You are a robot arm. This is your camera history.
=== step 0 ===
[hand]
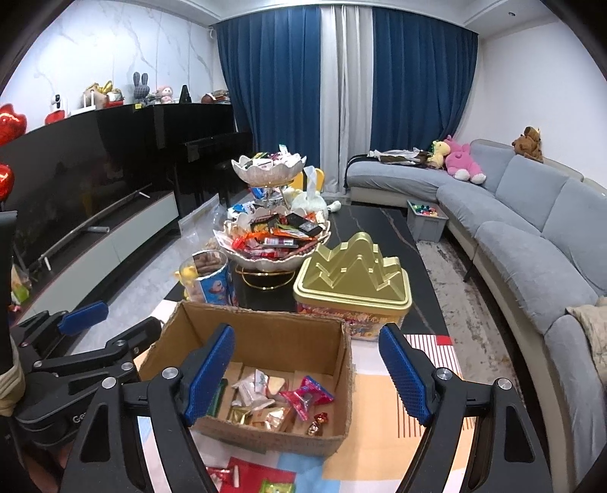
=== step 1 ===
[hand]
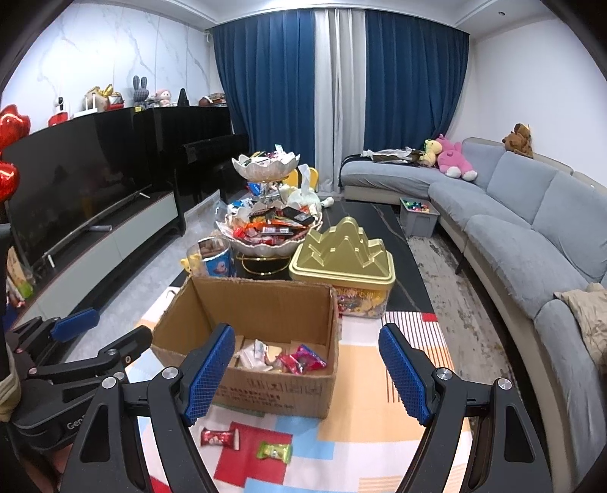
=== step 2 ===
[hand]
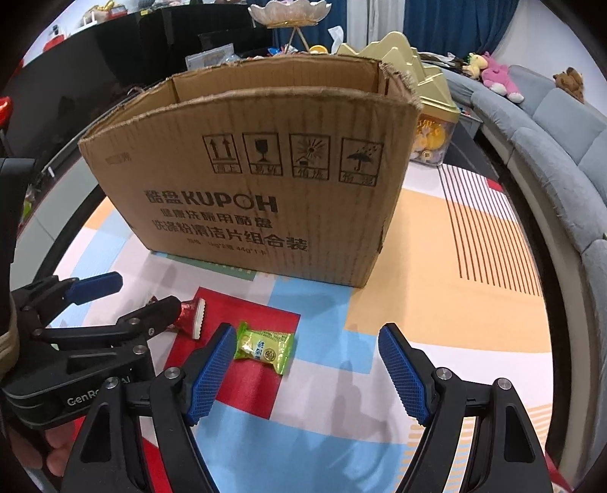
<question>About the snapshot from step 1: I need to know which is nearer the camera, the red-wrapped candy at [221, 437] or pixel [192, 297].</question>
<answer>The red-wrapped candy at [221, 437].</answer>
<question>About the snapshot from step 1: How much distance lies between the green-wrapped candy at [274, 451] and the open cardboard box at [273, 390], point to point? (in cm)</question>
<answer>11 centimeters.</answer>
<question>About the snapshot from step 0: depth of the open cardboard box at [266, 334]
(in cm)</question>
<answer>30 centimeters.</answer>
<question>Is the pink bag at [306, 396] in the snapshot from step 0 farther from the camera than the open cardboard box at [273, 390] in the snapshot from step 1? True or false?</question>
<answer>True.</answer>
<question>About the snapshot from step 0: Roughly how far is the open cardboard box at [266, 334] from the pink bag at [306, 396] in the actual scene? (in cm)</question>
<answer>11 centimeters.</answer>
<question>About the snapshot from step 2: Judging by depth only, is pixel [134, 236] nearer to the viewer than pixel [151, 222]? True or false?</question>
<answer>False.</answer>
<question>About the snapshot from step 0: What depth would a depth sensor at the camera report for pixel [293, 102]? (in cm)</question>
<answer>207 centimeters.</answer>
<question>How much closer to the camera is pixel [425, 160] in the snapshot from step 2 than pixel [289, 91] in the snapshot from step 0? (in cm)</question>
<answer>172 centimeters.</answer>
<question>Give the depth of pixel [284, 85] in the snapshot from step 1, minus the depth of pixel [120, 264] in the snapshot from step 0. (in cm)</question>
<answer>95 centimeters.</answer>
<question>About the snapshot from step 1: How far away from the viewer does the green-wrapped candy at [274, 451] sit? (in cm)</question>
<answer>24 centimeters.</answer>
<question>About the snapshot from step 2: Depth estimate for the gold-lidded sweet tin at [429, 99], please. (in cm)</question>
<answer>22 centimeters.</answer>
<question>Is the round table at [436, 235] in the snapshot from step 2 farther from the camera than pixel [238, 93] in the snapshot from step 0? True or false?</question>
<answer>False.</answer>
